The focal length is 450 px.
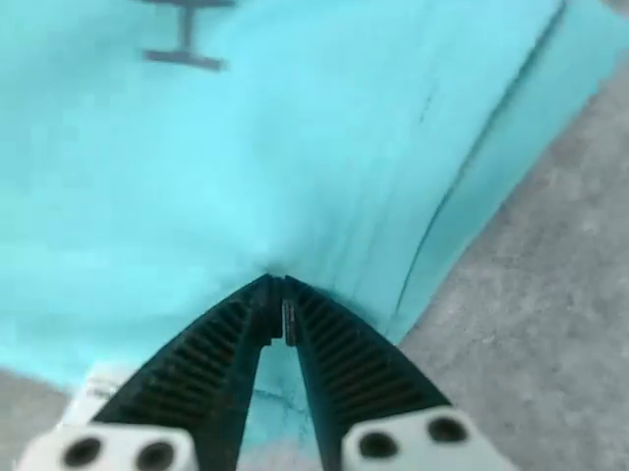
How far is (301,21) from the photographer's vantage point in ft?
0.36

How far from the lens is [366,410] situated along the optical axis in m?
0.09

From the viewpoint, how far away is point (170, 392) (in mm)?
89

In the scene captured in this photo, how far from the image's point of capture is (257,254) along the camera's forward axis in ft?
0.45

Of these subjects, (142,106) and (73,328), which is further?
(73,328)

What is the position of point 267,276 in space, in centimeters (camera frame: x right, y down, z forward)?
(-1.2, 1.4, 13.4)

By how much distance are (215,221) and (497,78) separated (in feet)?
0.28

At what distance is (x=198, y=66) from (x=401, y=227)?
0.236 ft

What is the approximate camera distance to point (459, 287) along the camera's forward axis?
0.15 meters

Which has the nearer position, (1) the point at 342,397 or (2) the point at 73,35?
(1) the point at 342,397

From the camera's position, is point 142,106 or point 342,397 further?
point 142,106

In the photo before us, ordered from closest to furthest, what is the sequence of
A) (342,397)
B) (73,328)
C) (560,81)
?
(342,397) < (560,81) < (73,328)

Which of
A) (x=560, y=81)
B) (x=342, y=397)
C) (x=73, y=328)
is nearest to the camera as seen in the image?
(x=342, y=397)

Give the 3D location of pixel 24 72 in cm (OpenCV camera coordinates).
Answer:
(-7.6, -4.2, 11.9)

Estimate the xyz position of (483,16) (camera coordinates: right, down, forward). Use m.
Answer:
(0.042, -0.052, 0.108)

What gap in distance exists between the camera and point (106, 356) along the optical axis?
15.8 cm

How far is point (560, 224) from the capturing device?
0.446ft

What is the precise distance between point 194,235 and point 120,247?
0.96 inches

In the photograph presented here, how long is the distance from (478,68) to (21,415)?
21.4 centimetres

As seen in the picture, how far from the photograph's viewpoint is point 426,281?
141 mm

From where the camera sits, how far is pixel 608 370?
0.528 ft

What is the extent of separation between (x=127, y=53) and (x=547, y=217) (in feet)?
0.42

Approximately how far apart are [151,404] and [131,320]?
73 millimetres
